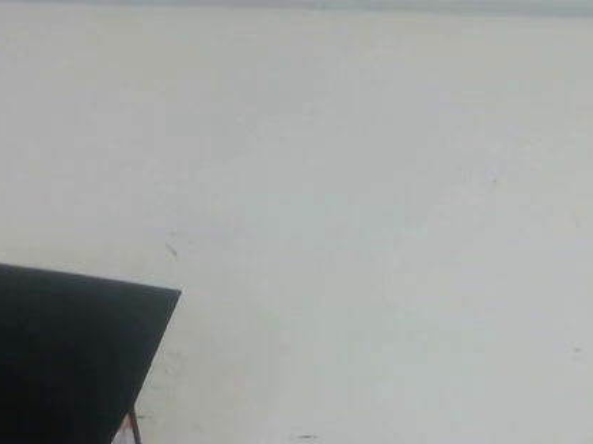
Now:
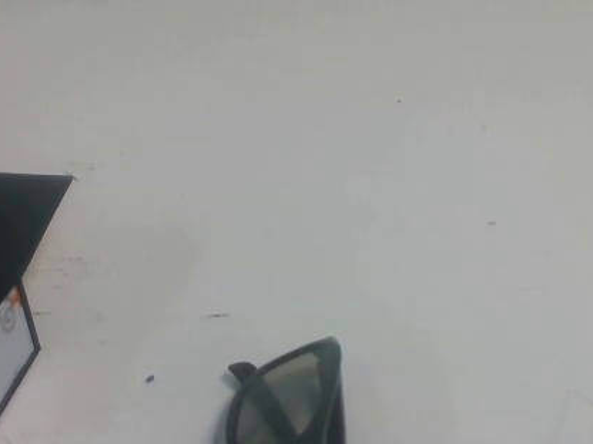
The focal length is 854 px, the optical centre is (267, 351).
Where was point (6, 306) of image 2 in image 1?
[119, 435]
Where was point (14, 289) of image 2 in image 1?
[127, 416]
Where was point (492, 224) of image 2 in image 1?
[578, 353]
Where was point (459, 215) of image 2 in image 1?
[546, 338]
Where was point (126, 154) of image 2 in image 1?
[224, 229]
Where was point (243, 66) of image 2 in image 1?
[340, 126]
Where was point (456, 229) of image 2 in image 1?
[543, 356]
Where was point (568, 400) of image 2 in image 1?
out of view
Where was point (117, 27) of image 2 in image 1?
[217, 64]
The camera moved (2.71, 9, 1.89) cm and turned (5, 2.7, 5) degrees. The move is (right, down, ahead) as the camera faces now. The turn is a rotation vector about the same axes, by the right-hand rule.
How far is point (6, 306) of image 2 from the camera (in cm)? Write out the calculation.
In image 1: (119, 435)
Lens distortion: small
Corrected for the turn = (119, 435) rotated by (-5, -2.7, -5) degrees = (86, 527)
Parallax in y = 527 - 306 = 221 px
Pixels from centre = 527 - 351 = 176 px
Depth = (focal length * move down - pixels from centre * move ahead) / parallax = (854 * 9 - 176 * 1.89) / 221 = (7686 - 332.64) / 221 = 7353.36 / 221 = 33.3 cm
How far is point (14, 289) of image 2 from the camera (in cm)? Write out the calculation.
In image 1: (127, 416)
Lens distortion: small
Corrected for the turn = (127, 416) rotated by (-5, -2.7, -5) degrees = (93, 507)
Parallax in y = 507 - 289 = 218 px
Pixels from centre = 507 - 351 = 156 px
Depth = (focal length * move down - pixels from centre * move ahead) / parallax = (854 * 9 - 156 * 1.89) / 218 = (7686 - 294.84) / 218 = 7391.16 / 218 = 33.9 cm
